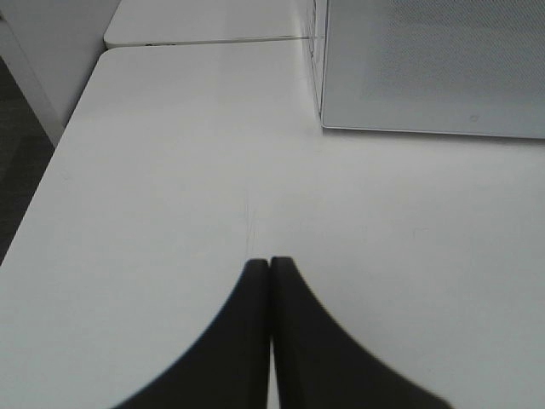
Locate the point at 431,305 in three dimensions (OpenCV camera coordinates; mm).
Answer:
(140, 104, 370)

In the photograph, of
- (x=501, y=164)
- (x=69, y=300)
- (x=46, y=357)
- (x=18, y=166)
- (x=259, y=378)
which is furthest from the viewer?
(x=18, y=166)

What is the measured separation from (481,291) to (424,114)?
0.213m

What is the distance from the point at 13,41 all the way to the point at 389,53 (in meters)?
0.422

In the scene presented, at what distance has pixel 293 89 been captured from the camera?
0.601 metres

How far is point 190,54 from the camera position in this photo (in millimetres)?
680

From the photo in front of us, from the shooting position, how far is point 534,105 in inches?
18.25

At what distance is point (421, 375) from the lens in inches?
13.04

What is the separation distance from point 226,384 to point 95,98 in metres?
0.621

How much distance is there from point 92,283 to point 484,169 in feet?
1.409

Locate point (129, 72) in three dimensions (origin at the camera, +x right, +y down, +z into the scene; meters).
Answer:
(-0.219, -0.175, 0.654)

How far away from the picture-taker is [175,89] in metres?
0.616

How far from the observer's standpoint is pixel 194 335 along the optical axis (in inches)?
14.25

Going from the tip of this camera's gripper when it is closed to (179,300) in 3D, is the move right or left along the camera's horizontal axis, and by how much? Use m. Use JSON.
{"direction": "left", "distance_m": 0.084}

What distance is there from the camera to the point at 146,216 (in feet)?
1.494

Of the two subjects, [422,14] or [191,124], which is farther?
[191,124]

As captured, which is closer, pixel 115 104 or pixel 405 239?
pixel 405 239

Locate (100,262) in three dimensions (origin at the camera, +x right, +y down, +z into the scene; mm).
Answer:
(-169, 75, 418)

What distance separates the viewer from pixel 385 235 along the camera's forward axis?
422 millimetres

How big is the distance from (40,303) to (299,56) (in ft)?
1.583

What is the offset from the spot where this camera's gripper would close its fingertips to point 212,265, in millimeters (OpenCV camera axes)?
(-57, 45, 287)

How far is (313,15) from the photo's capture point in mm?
547

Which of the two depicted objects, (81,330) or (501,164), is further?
(501,164)

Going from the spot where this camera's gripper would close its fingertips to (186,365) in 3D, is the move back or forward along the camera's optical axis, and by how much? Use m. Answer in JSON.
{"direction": "back", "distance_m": 0.050}

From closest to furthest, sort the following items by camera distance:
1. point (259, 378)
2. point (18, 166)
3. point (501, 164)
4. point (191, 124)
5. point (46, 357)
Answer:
point (259, 378), point (46, 357), point (501, 164), point (191, 124), point (18, 166)

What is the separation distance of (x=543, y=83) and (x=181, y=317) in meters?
0.433

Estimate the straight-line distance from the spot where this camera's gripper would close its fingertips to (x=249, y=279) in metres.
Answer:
0.020
